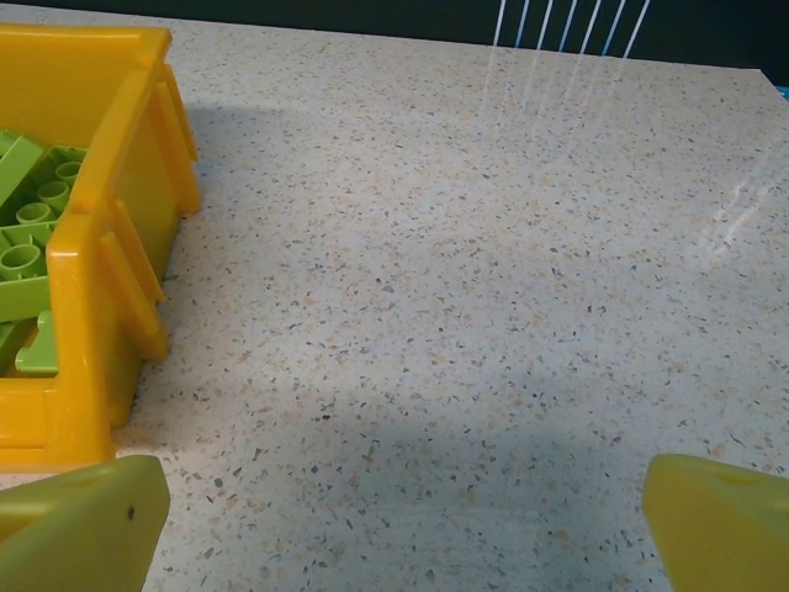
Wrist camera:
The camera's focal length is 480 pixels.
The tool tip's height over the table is 79 millimeters.
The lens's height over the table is 172 millimeters.
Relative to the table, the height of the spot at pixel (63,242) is 77 millimeters.
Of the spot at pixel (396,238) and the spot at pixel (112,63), the spot at pixel (396,238) is lower.
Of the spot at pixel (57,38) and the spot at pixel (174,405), the spot at pixel (174,405) is lower.
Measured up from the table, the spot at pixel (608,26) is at 22 millimeters.
